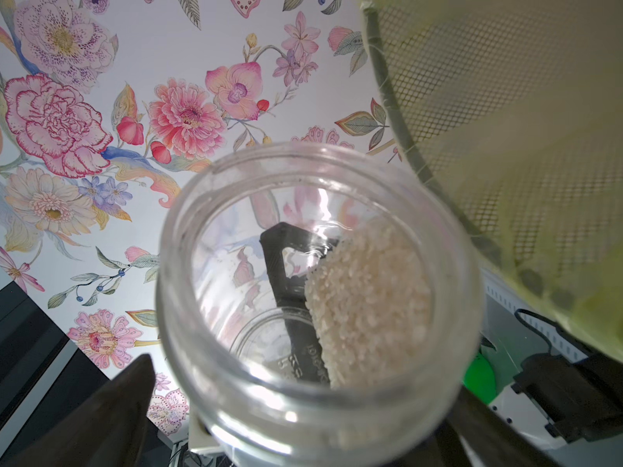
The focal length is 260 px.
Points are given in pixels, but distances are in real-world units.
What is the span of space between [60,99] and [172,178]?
207 millimetres

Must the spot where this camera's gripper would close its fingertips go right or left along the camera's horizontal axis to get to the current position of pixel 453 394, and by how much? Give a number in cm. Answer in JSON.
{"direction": "right", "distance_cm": 5.1}

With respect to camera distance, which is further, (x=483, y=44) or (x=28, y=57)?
(x=28, y=57)

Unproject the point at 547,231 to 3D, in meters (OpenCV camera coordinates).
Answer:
(0.110, -0.001, 0.136)

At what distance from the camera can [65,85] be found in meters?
0.38

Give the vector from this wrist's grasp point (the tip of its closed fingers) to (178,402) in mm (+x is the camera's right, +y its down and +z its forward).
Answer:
(-363, 388, 606)

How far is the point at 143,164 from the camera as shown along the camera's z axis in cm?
45.1

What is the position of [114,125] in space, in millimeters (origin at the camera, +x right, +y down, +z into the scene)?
(-347, -177, 416)

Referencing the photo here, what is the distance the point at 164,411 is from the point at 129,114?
0.73m

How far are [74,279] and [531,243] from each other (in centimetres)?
71.2

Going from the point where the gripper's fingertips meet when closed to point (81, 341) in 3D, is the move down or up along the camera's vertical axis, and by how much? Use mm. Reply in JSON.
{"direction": "down", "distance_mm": 190}

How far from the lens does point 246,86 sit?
1.447ft

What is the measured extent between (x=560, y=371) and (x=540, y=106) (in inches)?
14.79

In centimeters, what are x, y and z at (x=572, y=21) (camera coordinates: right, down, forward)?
(15.0, -11.5, 16.5)

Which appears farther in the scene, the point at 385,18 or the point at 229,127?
the point at 229,127

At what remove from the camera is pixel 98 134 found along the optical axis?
0.41 metres

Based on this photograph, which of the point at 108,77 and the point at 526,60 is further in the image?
the point at 108,77

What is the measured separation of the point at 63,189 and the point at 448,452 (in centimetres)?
62.5

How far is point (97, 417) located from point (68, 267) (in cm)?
61.7

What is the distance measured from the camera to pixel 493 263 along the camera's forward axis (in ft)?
0.48

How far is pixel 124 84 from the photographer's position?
0.40 m

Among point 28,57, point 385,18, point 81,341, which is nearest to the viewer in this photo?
point 385,18

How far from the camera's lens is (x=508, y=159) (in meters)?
0.16

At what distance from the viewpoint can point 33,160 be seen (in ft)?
1.32

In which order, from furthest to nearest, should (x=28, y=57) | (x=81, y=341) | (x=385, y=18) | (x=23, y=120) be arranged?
(x=81, y=341), (x=23, y=120), (x=28, y=57), (x=385, y=18)

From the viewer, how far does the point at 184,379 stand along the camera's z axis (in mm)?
89

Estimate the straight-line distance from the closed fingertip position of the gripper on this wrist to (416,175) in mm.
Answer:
147
